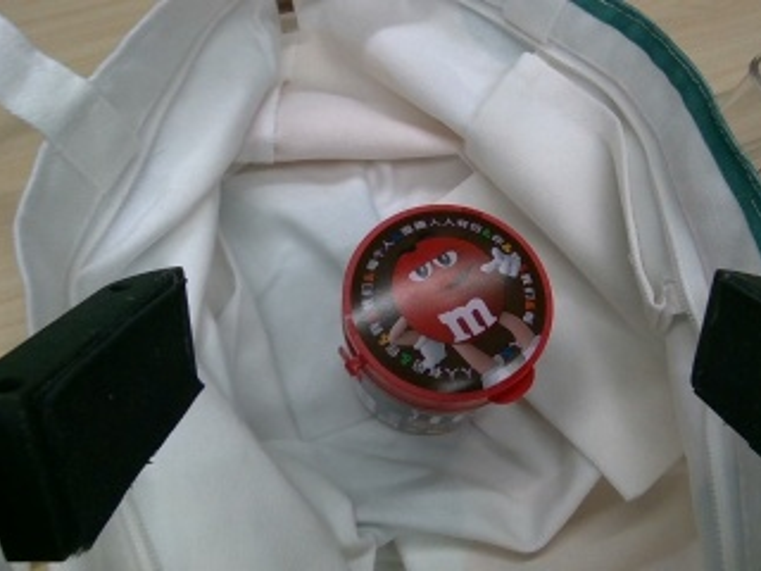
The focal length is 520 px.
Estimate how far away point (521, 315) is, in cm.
15.4
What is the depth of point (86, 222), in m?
0.176
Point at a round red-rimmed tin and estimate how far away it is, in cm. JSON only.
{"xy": [445, 286], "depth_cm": 15.5}
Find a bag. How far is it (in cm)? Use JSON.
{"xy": [248, 136], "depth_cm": 23.1}
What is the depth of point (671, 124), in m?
0.192
